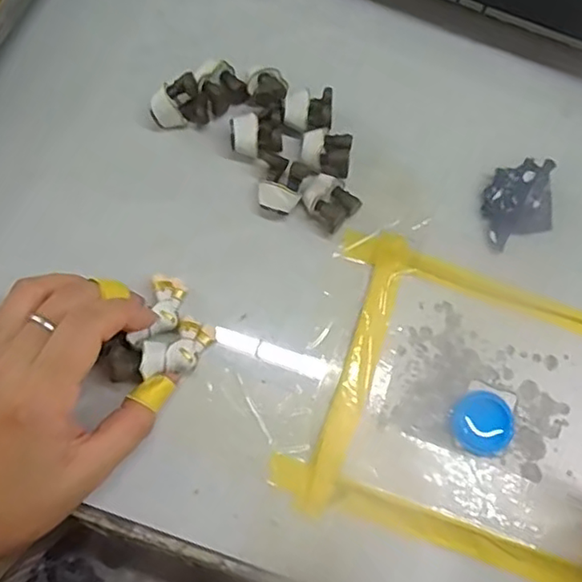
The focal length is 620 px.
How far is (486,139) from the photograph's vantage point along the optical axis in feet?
1.140

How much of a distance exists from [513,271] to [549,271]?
1.9 centimetres

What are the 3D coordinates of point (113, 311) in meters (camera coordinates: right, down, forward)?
(-0.073, 0.008, 0.255)

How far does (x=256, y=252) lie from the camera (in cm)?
32.4

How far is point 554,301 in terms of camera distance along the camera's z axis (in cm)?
32.3

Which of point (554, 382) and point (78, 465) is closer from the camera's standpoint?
point (78, 465)

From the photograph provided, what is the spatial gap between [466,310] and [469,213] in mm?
55

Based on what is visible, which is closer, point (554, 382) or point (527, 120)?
point (554, 382)

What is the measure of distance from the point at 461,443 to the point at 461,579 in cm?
6.1

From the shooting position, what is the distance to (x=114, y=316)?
0.835ft

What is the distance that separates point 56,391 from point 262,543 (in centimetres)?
11.8

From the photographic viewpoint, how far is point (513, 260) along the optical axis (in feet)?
1.074

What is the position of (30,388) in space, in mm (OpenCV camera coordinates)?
(-101, 38, 240)

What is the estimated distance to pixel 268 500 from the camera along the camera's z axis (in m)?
0.292

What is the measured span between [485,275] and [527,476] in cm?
10.2

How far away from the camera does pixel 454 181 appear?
1.114 ft

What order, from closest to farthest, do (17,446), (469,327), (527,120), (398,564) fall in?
(17,446) → (398,564) → (469,327) → (527,120)

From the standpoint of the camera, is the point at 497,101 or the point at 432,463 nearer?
the point at 432,463

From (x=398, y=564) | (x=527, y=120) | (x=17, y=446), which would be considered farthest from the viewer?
(x=527, y=120)

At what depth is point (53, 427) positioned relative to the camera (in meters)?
0.244

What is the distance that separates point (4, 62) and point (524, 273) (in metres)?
0.300

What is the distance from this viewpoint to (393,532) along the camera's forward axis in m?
0.287

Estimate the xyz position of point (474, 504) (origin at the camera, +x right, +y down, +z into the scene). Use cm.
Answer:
(8.6, 10.0, 29.0)
